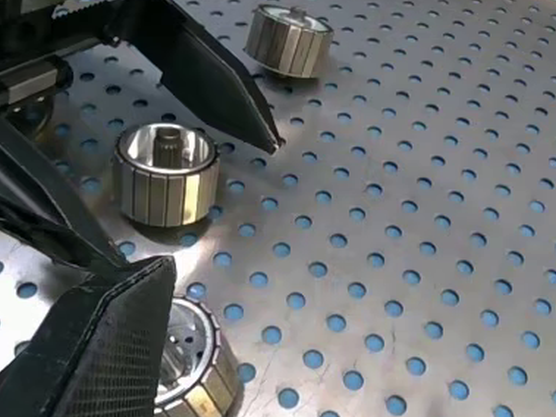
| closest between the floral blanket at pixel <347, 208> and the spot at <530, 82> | Floral blanket not found |
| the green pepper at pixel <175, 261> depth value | Not found |
